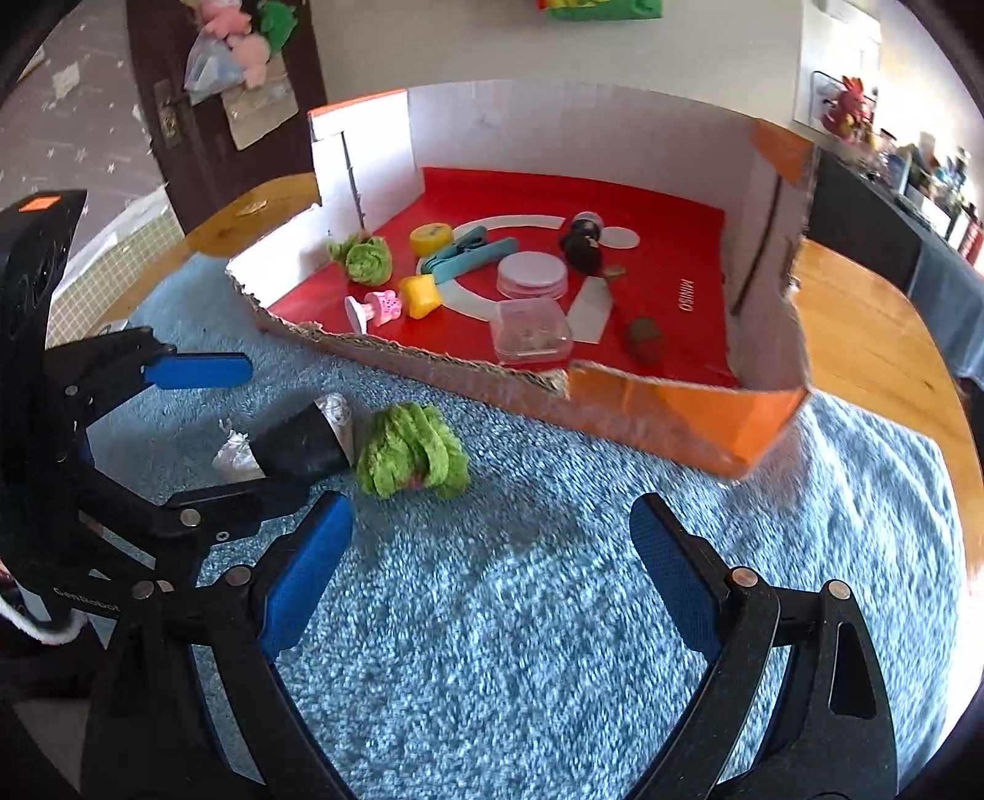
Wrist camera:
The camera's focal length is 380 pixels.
toward the box at (712, 187), the camera-relative depth direction for the fuzzy green toy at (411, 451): farther
Moving the box at (712, 187) over to the fuzzy green toy requires a horizontal shift in the frame to the left.
Looking at the image, the box at (712, 187) is positioned relative to the fuzzy green toy in this vertical direction: up.
